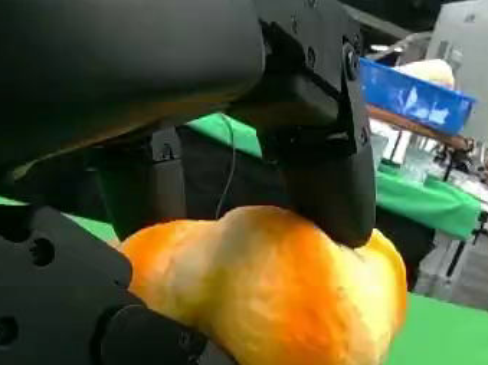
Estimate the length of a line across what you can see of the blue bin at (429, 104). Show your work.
Real size ~ 6.8 cm
Edges: (404, 117), (418, 79)
Apparent size = sqrt((418 - 404)**2 + (117 - 79)**2) = 40 px
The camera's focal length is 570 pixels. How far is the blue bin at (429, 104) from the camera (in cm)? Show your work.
Distance = focal length * real size / apparent size = 570 * 6.8 / 40 = 96.9 cm
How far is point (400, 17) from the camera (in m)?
6.122
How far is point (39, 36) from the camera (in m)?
0.060
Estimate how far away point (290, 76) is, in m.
0.115
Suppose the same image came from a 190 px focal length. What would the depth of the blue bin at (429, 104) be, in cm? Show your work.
Distance = focal length * real size / apparent size = 190 * 6.8 / 40 = 32.3 cm
